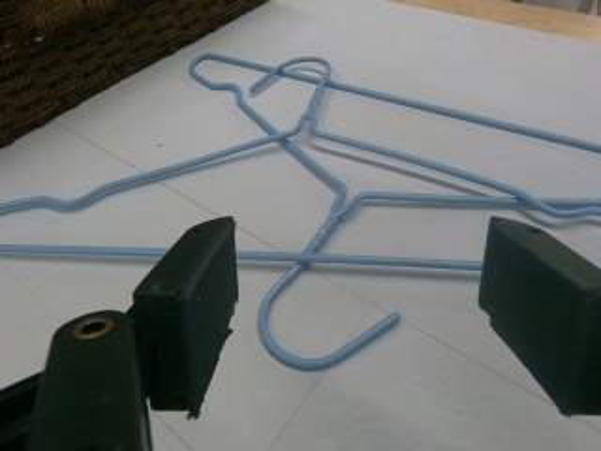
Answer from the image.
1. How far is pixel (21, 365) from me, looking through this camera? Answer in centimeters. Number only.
19.1
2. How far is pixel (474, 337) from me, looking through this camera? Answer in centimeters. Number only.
17.2
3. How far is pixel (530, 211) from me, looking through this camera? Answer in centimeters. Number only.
21.3
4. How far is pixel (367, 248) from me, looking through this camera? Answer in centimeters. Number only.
21.0
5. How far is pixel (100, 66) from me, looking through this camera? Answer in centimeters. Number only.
33.3
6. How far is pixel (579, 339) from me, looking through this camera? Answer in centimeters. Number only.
6.6
